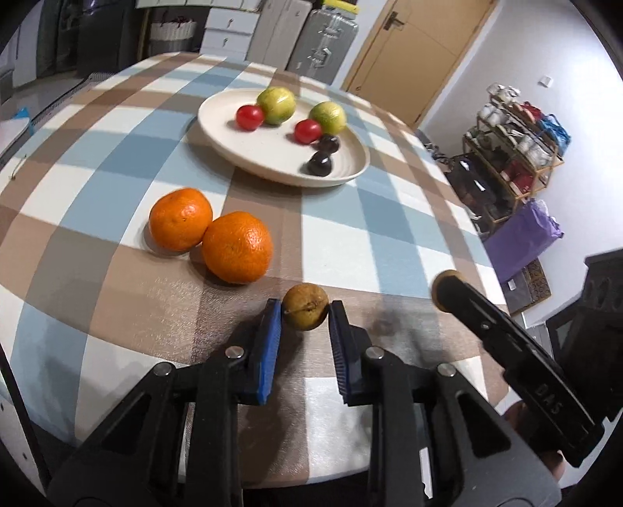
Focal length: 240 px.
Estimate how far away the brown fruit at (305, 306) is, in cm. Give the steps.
Physical span ≈ 2.5 cm
Edge pixels: (302, 283), (310, 330)
Apparent span = √((310 − 302)² + (330 − 283)²) = 48 px
Depth = focal length × physical span / apparent span = 240 × 2.5 / 48 = 12.5 cm
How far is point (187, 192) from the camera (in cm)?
12.8
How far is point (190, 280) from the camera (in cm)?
13.4
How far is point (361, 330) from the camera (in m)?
0.096
